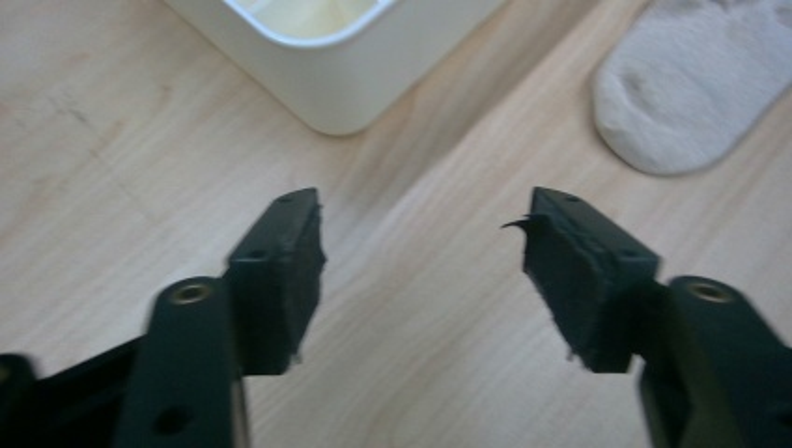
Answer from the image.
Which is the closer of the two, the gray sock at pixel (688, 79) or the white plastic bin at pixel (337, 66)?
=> the white plastic bin
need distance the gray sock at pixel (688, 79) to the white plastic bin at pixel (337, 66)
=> 199 mm
